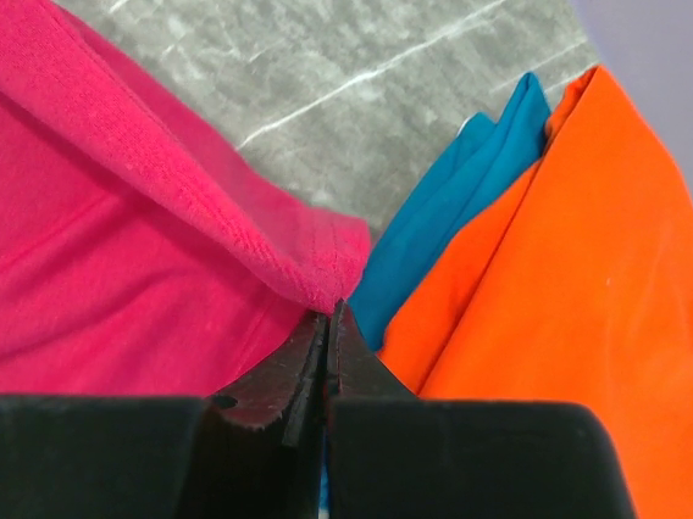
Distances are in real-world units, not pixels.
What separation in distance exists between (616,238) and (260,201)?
15.9cm

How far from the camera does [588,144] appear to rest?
212 mm

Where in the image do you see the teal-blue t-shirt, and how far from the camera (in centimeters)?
(460, 204), 21.7 centimeters

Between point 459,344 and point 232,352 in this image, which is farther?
point 232,352

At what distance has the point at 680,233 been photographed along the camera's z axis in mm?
248

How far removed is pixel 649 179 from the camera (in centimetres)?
22.8

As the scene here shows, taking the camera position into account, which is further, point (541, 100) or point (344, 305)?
point (541, 100)

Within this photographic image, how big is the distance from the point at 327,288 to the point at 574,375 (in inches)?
4.75

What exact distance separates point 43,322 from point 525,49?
29.5cm

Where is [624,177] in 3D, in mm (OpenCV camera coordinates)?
(128, -38, 219)

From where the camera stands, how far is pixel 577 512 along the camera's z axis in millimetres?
29

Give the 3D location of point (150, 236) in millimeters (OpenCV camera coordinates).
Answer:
(-83, -10, 204)

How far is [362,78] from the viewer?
248 mm

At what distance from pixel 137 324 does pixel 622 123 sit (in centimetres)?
23.9

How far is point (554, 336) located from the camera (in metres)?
0.198

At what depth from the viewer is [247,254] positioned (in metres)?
0.148

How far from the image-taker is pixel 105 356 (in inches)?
7.92

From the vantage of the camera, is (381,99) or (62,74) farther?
(381,99)
